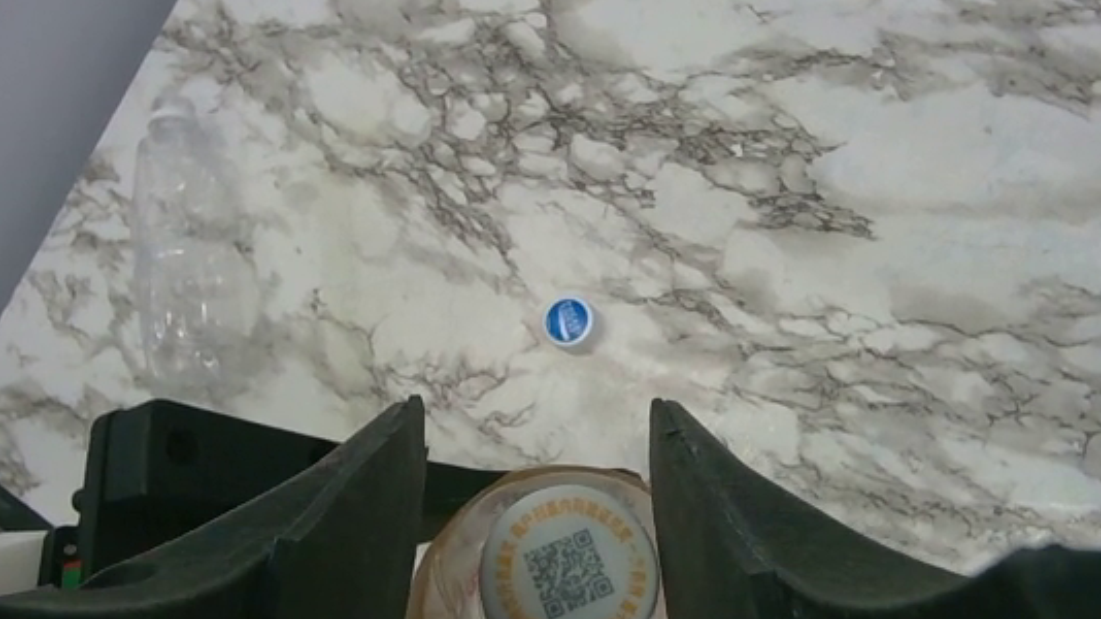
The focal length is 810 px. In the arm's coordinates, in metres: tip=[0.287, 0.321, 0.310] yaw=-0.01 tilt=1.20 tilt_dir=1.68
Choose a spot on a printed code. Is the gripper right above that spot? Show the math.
Printed code: at (565, 568)
Going straight down, the gripper lands at: (724, 520)
Offset right in the picture ≈ 0.009 m, after correcting for the viewing angle (in raw pixels, the point is left of the landing spot)
Offset up in the picture ≈ -0.026 m
Picture right, in the arm's axes = (cos(yaw), sin(yaw)) = (cos(-0.01), sin(-0.01)) = (1.000, -0.010)
Picture up, in the arm's axes = (-sin(yaw), cos(yaw)) = (0.010, 1.000)
Move = offset right × picture right + offset up × picture up = 0.009 × (1.000, -0.010) + (-0.026) × (0.010, 1.000) = (0.009, -0.026) m
Goal = tip + move = (0.287, 0.321) + (0.009, -0.026) = (0.296, 0.295) m
Length of the move = √(0.009² + (-0.026)²) = 0.028 m
Lined up (within 0.02 m)? 0.028 ≥ 0.02, so no
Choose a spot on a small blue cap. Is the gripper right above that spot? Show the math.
Small blue cap: at (570, 320)
Going straight down, the gripper lands at: (724, 520)
Offset right in the picture ≈ -0.075 m
Offset up in the picture ≈ 0.109 m
Picture right, in the arm's axes = (cos(yaw), sin(yaw)) = (cos(-0.01), sin(-0.01)) = (1.000, -0.010)
Picture up, in the arm's axes = (-sin(yaw), cos(yaw)) = (0.010, 1.000)
Move = offset right × picture right + offset up × picture up = -0.075 × (1.000, -0.010) + 0.109 × (0.010, 1.000) = (-0.074, 0.110) m
Goal = tip + move = (0.287, 0.321) + (-0.074, 0.110) = (0.213, 0.431) m
Length of the move = √((-0.074)² + 0.110²) = 0.133 m
Lined up (within 0.02 m)? 0.133 ≥ 0.02, so no
